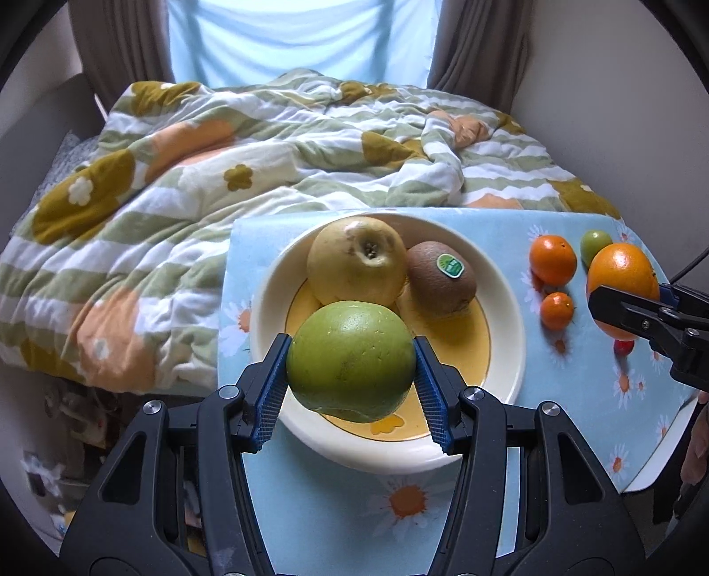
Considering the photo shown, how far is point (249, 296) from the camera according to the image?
217mm

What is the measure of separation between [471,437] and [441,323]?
151 mm

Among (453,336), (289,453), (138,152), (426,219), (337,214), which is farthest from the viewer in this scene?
(138,152)

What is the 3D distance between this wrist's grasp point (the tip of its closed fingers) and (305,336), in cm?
3.9

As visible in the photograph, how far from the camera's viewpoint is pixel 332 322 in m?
0.10

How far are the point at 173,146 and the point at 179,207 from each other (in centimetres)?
18.7

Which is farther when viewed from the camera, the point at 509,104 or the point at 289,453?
the point at 509,104

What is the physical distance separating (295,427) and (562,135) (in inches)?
52.43

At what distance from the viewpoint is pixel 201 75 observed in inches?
37.29

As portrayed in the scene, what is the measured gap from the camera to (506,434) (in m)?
0.06

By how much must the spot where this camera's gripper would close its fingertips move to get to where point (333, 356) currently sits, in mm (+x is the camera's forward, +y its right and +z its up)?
(-43, -6, 6)

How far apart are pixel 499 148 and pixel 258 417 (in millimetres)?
970

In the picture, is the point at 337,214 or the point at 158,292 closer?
the point at 337,214

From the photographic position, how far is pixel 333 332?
93 millimetres

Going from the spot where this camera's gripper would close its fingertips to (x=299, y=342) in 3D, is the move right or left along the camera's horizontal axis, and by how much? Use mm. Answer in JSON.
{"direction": "left", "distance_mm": 19}

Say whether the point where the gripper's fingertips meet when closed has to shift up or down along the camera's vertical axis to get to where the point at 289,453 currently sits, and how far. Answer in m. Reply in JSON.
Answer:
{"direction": "down", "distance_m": 0.088}

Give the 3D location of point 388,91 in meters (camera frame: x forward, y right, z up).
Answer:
(0.877, 0.138, 0.684)

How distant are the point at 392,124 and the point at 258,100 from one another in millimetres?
411

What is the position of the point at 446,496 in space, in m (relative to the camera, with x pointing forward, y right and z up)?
(0.136, 0.067, -0.161)

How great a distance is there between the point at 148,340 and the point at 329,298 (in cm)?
38.6

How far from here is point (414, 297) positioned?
0.22 metres

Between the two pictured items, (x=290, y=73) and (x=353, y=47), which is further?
(x=353, y=47)

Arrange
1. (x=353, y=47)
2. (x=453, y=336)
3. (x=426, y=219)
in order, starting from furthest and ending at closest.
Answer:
(x=353, y=47) > (x=426, y=219) > (x=453, y=336)

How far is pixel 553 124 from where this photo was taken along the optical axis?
32.69 inches

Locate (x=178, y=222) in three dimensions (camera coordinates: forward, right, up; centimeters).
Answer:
(49.3, -37.2, 10.4)

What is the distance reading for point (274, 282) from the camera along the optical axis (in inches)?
7.39

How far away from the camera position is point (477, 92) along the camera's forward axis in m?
1.11
